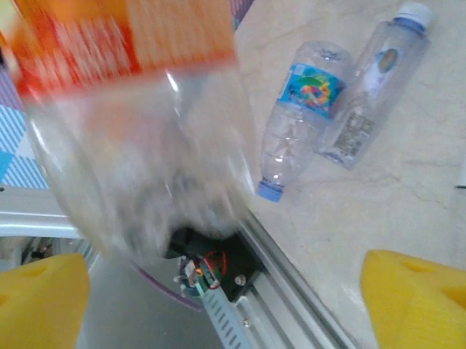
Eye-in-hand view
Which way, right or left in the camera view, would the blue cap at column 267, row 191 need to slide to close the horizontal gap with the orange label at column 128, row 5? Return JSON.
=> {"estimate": "left"}
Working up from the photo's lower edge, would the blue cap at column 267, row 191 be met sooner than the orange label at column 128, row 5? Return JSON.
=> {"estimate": "yes"}
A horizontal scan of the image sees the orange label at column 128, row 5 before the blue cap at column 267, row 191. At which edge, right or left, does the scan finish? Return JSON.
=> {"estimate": "right"}
